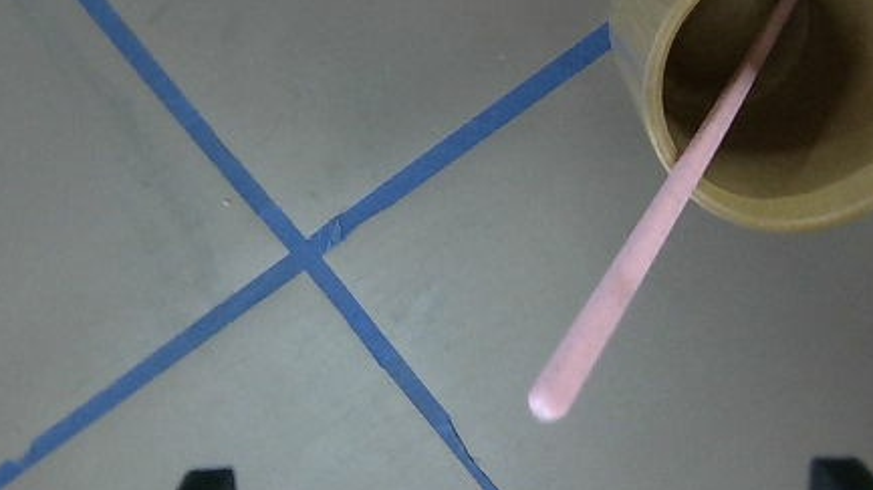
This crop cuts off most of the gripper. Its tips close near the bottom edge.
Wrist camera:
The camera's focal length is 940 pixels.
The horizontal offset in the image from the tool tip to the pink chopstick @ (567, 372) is 0.5 inches right.
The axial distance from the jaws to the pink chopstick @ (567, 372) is 1.3 inches.
